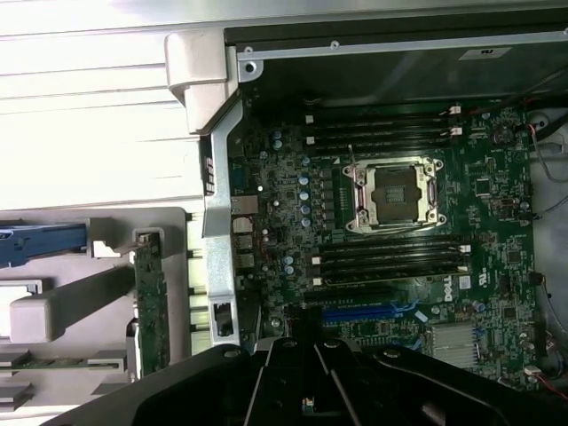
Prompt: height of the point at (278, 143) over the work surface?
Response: Roughly 2.0 centimetres.

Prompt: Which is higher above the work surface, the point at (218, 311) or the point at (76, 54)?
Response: The point at (218, 311).

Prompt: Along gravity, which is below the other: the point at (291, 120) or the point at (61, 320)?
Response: The point at (291, 120).

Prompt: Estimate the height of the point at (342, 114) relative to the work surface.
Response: Roughly 1.8 centimetres.

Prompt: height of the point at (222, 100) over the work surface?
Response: Roughly 16.1 centimetres.

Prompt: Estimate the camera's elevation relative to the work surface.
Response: Roughly 36.3 centimetres.

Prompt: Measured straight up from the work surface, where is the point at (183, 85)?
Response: Roughly 16.2 centimetres.

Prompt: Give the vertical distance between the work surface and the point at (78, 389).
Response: Roughly 0.0 centimetres.

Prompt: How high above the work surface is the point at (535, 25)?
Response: Roughly 15.3 centimetres.

